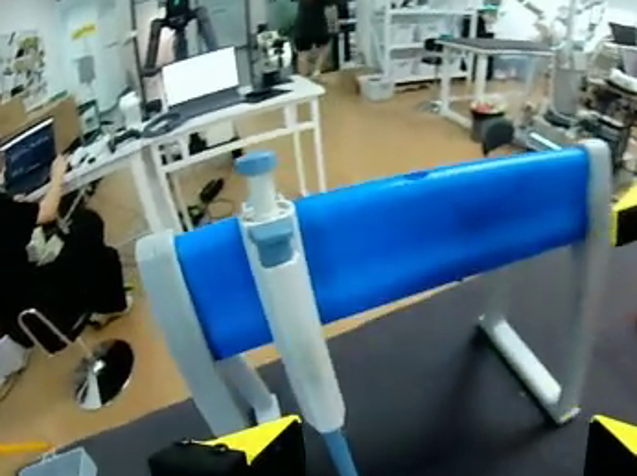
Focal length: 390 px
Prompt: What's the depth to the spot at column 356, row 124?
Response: roughly 11 ft

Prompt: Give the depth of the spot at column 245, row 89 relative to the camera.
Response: roughly 6 ft

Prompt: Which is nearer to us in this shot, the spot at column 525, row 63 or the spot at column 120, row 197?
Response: the spot at column 120, row 197

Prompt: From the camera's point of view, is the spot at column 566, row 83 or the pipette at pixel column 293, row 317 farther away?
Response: the spot at column 566, row 83

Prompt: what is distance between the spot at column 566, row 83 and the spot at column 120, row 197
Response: roughly 12 ft

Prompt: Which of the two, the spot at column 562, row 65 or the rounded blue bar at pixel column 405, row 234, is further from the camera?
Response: the spot at column 562, row 65

